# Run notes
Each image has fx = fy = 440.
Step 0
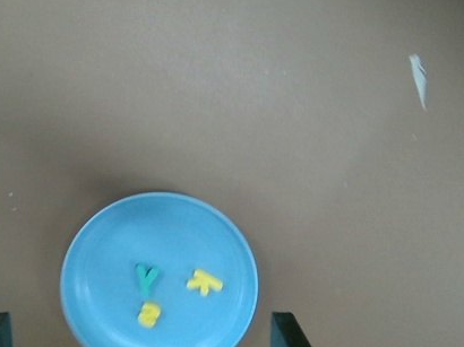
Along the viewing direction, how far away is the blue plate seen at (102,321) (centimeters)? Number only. 45.9
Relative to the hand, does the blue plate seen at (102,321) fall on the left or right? left
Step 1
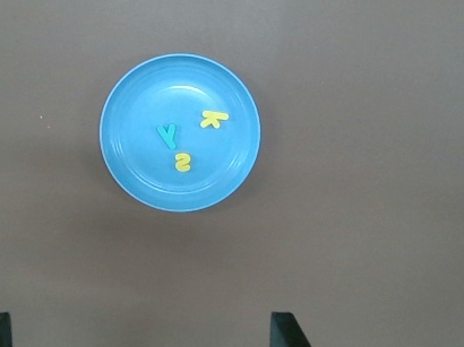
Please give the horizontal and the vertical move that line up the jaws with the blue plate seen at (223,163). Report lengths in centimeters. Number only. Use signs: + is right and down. +7.9, -1.8
